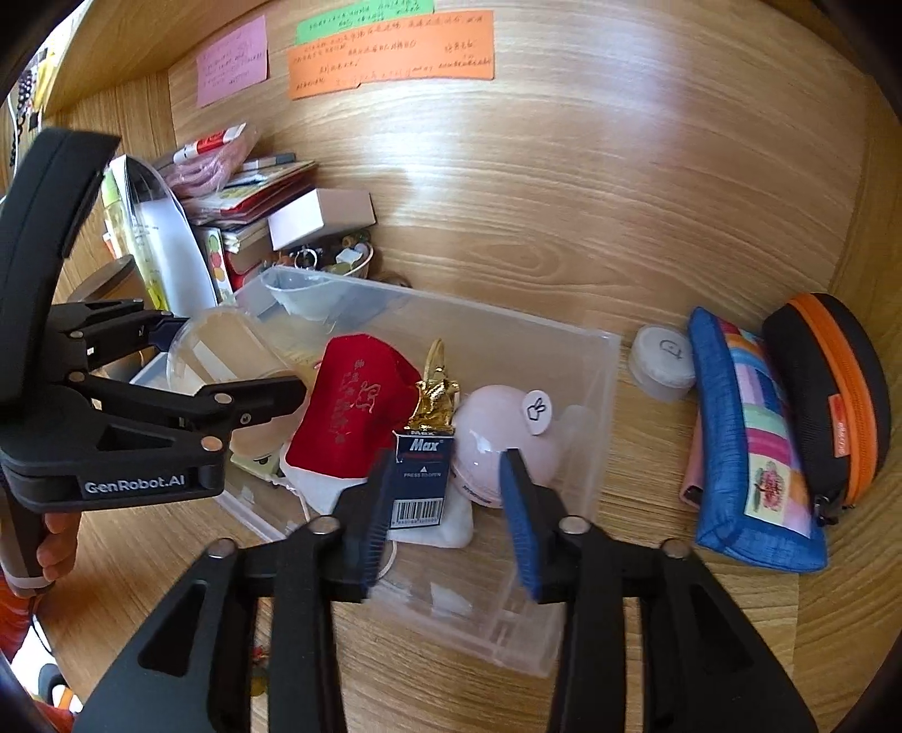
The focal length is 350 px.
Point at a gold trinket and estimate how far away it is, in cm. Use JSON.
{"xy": [434, 394], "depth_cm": 16.1}
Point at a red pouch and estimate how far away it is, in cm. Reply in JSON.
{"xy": [350, 417], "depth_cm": 15.5}
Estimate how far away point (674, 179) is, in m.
0.182
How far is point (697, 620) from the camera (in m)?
0.045
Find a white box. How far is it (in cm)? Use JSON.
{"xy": [321, 217], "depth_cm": 24.1}
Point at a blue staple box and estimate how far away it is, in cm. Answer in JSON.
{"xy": [420, 484], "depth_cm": 14.8}
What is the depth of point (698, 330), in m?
0.215
